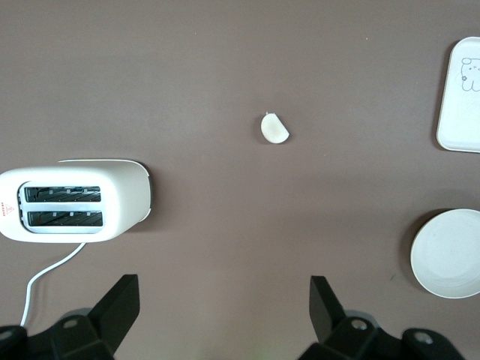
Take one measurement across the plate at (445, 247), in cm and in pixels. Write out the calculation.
Physical span ≈ 18.9 cm
Opposite edges: (445, 212), (445, 297)
Span in the image = 297 − 212 = 85 px
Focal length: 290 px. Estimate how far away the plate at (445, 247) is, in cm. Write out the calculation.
Depth = focal length × physical span / span in the image = 290 × 18.9 / 85 = 64.5 cm
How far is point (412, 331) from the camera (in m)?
0.10
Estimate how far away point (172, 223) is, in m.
0.64
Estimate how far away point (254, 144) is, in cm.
61.3
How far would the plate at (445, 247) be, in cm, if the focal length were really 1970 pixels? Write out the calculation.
Depth = focal length × physical span / span in the image = 1970 × 18.9 / 85 = 438.0 cm
